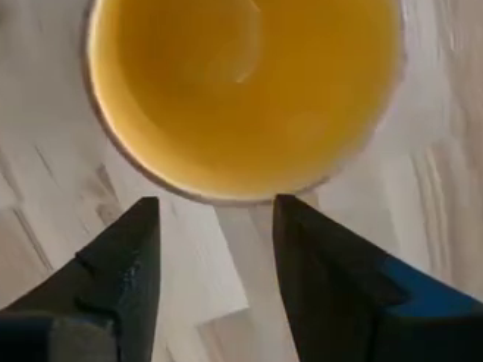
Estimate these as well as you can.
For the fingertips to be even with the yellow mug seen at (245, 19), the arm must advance 118 mm.
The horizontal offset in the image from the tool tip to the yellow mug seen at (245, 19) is 21 mm to the right.
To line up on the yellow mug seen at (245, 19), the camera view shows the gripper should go up.
